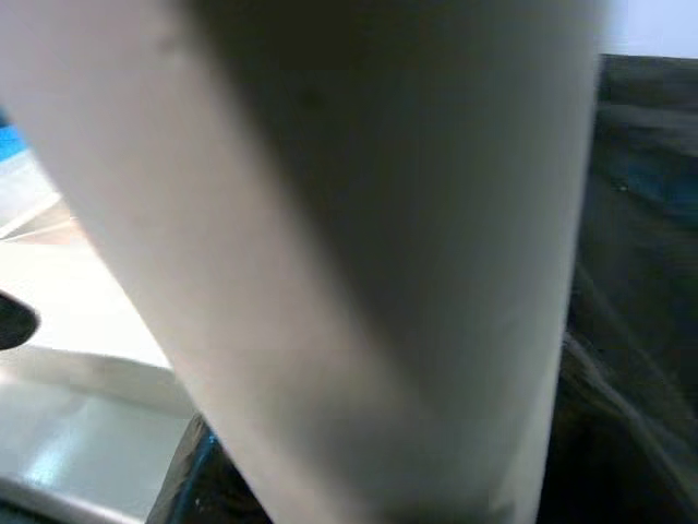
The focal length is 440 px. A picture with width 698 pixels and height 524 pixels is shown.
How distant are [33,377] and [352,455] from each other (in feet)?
0.706

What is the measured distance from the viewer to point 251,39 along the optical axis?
4.2cm

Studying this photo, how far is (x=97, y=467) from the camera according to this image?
0.177m

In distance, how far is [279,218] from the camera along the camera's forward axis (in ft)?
0.154

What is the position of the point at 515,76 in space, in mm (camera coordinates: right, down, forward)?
(20, -22, 53)

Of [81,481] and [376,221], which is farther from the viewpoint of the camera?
[81,481]

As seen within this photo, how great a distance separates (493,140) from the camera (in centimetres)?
5.0

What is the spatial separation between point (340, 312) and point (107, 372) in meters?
0.198

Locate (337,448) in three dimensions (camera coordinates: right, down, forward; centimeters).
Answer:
(-0.2, 2.6, 6.0)

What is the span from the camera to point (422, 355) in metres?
0.055

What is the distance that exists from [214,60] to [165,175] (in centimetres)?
1.4

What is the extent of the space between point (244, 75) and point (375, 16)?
0.014 meters

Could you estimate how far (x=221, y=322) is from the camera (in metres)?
0.054

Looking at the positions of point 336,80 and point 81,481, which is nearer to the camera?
point 336,80

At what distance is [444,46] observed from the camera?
1.71 inches

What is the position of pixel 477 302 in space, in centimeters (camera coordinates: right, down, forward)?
(1.6, 0.6, 5.5)

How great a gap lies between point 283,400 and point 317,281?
1.8 centimetres

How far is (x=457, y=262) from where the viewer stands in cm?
5.2

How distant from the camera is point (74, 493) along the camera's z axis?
16.8 centimetres
